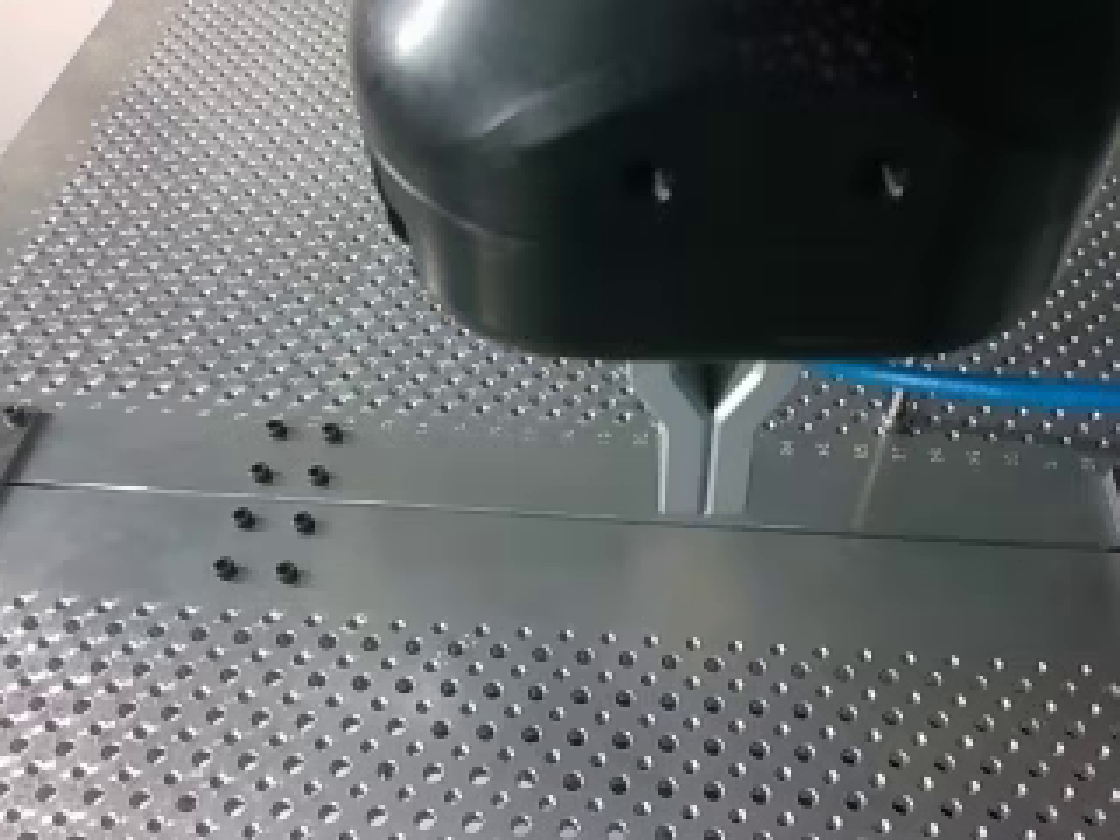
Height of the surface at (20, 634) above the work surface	0.0 inches
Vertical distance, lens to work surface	17.4 inches
